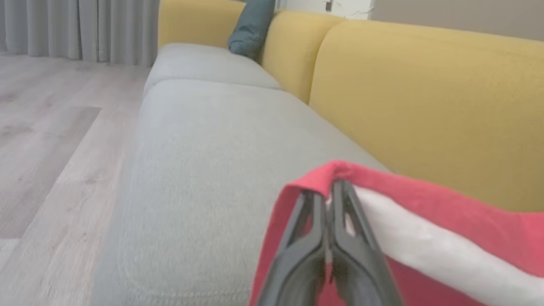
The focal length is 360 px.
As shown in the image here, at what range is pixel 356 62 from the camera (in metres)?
1.11

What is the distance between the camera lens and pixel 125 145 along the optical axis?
1650mm

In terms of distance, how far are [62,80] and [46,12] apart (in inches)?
37.61

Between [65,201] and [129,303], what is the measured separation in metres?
0.90

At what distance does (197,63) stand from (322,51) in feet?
1.99

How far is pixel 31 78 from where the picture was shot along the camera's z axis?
8.294 ft

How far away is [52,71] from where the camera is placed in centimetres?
277.6

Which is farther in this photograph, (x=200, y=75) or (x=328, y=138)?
(x=200, y=75)

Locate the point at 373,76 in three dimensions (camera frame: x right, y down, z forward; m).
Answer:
(0.291, -0.219, 0.992)

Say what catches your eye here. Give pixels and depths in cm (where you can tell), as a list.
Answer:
- garment (515, 290)
- teal cushion (253, 25): 220.1 cm
- yellow backrest (499, 108): 57.1 cm

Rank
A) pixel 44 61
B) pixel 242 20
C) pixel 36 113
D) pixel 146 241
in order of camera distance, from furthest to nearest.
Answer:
pixel 44 61 > pixel 242 20 > pixel 36 113 > pixel 146 241

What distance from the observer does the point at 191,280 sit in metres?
0.41

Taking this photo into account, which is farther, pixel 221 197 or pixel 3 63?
pixel 3 63

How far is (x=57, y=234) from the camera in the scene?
1.01m

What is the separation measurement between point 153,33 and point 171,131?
2.89 metres

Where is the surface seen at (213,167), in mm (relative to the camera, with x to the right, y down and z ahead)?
(-99, 25, 643)

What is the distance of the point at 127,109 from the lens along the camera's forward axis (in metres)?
2.16

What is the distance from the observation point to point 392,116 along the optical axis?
0.89 m
